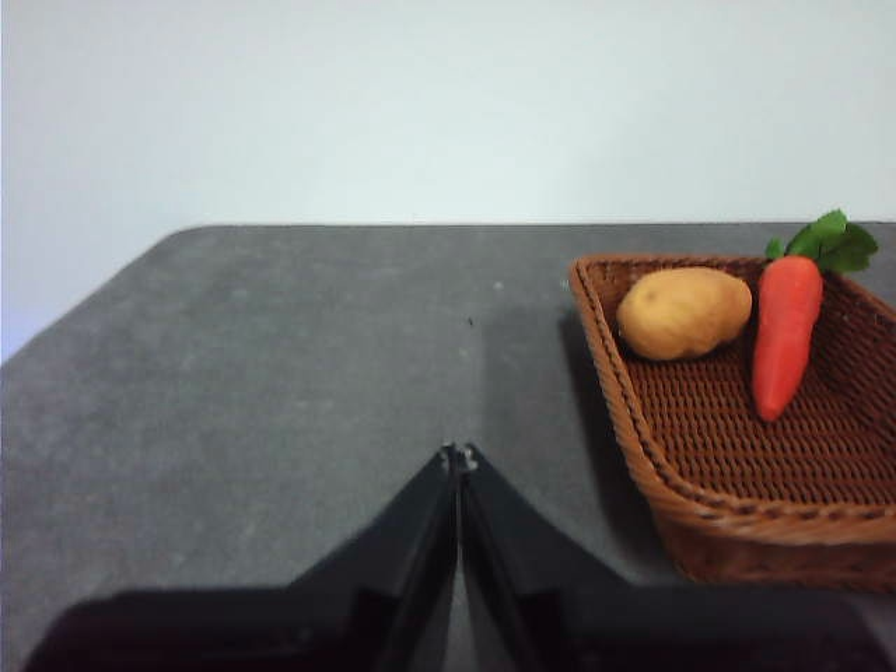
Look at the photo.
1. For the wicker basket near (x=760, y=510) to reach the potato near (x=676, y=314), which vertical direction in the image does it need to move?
up
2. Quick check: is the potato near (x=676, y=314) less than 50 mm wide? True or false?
false
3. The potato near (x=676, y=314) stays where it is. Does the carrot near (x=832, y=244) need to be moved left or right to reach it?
left
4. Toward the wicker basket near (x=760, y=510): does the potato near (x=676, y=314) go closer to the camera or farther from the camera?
closer
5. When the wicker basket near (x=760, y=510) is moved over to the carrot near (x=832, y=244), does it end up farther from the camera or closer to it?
farther
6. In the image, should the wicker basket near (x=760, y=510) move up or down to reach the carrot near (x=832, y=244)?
up
